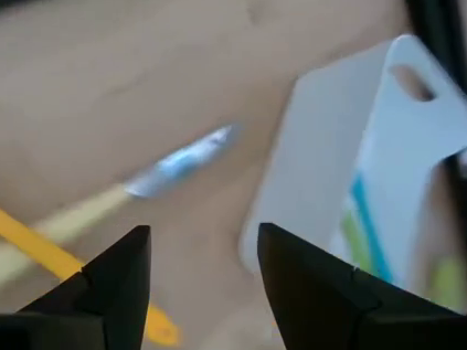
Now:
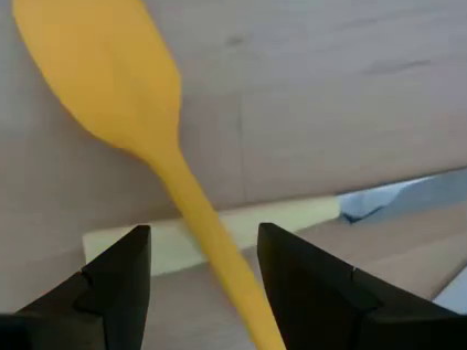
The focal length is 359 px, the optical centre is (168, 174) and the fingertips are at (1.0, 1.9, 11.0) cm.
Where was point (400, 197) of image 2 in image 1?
[177, 168]
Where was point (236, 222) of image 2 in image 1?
[47, 224]
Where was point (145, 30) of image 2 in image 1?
out of view
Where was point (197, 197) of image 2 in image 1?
[5, 219]
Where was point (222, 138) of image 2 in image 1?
[18, 171]
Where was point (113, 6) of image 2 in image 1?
out of view
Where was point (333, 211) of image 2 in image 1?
[125, 196]
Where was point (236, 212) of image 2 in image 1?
[46, 218]
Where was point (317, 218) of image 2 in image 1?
[115, 202]
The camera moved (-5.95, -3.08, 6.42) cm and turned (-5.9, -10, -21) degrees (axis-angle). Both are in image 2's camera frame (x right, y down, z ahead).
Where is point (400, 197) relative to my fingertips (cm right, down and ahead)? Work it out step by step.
Same point in image 1: (177, 168)
Lens distortion: small
Without the rotation = (177, 168) rotated by (5.9, 10, 21) degrees = (248, 146)
Disparity in x = 248 - 400 = -152 px
Pixels from centre = 248 - 168 = 80 px
Depth = (focal length * move right - pixels from centre * move ahead) / disparity = (359 * (-5.95) - 80 * 6.42) / (-152) = (-2136.05 - 513.6) / (-152) = -2649.65 / (-152) = 17.4 cm
Right of the camera: about 11.4 cm
Down from the camera: about 1.1 cm
Offset = (right, down, depth) - fingertips = (11.4, 1.1, 17.4) - (1.0, 1.9, 11.0) = (10.4, -0.8, 6.4) cm
Between the fingers? no
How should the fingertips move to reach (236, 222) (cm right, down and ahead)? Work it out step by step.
Same point in image 1: (47, 224)
Lens distortion: small
Without the rotation = (47, 224) rotated by (5.9, 10, 21) degrees = (110, 153)
Disparity in x = 110 - 236 = -126 px
Pixels from centre = 110 - 168 = -58 px
Depth = (focal length * move right - pixels from centre * move ahead) / disparity = (359 * (-5.95) - (-58) * 6.42) / (-126) = (-2136.05 - (-372.36)) / (-126) = -1763.69 / (-126) = 14.0 cm
Right of the camera = (x - centre x) * depth / focal length = (236 - 168) * 14.0 / 359 = 2.7 cm
Down from the camera = (y - centre y) * depth / focal length = (222 - 174) * 14.0 / 359 = 1.9 cm
Offset = (right, down, depth) - fingertips = (2.7, 1.9, 14.0) - (1.0, 1.9, 11.0) = (1.7, 0.0, 3.0) cm
Between the fingers? no
